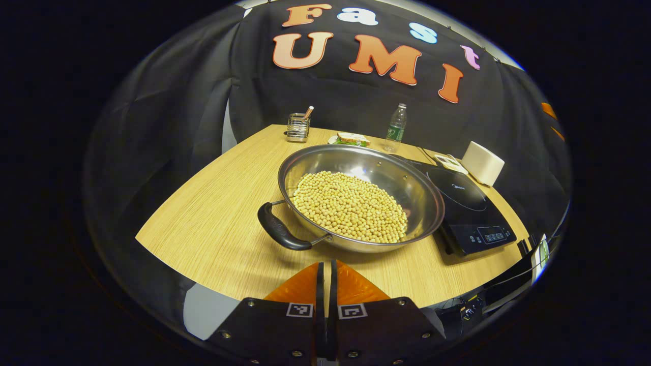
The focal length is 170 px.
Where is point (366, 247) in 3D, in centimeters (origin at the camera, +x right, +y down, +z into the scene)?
(4.4, 7.6, 16.0)

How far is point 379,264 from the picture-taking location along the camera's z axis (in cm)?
20.1

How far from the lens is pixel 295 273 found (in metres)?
0.178

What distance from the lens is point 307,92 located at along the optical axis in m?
0.739

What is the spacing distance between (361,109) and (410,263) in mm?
822

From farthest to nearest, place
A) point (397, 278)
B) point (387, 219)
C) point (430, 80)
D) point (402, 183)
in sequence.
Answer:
point (430, 80), point (402, 183), point (387, 219), point (397, 278)

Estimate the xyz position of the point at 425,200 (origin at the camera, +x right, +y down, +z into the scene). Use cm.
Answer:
(18.2, 3.2, 25.5)

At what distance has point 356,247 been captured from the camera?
0.167 meters

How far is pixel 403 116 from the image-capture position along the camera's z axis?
20.61 inches

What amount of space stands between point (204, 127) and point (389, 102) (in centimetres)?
97.6

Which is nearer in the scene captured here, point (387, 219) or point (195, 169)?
point (387, 219)

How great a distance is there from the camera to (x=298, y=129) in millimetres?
542

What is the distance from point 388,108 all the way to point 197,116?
3.262ft

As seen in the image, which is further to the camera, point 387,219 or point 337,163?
point 337,163

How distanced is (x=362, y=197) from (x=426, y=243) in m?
0.160

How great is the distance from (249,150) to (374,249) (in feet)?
1.519

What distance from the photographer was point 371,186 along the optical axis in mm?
339

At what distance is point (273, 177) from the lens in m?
0.360

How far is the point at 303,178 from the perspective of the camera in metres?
0.312

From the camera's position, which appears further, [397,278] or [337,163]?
[337,163]

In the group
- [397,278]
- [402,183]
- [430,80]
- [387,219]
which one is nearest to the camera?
[397,278]

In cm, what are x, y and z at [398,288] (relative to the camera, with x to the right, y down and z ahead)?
(9.9, 15.9, 16.2)

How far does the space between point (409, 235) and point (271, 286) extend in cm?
21.5
